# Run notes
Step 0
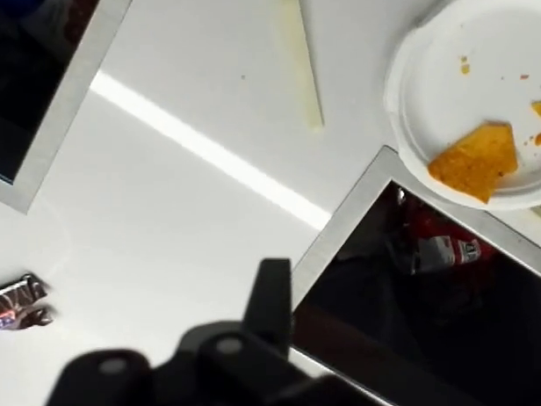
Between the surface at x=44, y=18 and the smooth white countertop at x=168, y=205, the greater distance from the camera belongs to the surface at x=44, y=18.
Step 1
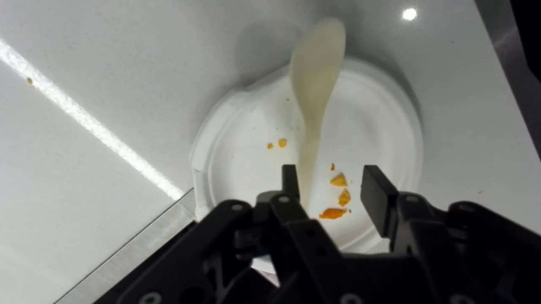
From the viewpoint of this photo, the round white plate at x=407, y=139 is 20.4 cm away.
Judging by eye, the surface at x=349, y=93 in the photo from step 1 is 18.9 cm from the camera.
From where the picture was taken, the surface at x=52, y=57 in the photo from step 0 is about 69.4 cm away.
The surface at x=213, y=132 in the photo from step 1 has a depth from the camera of 16.9 cm.
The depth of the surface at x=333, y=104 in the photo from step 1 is 19.1 cm.
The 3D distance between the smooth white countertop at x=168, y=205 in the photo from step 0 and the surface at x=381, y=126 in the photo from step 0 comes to 15.7 cm.
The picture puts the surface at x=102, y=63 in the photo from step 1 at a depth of 15.9 cm.
